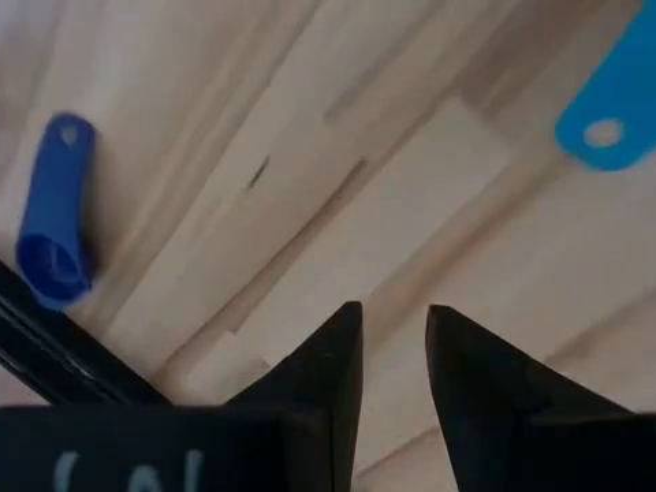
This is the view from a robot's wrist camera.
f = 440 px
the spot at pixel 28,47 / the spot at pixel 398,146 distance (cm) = 22
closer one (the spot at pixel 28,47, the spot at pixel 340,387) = spot at pixel 340,387
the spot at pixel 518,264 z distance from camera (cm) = 22
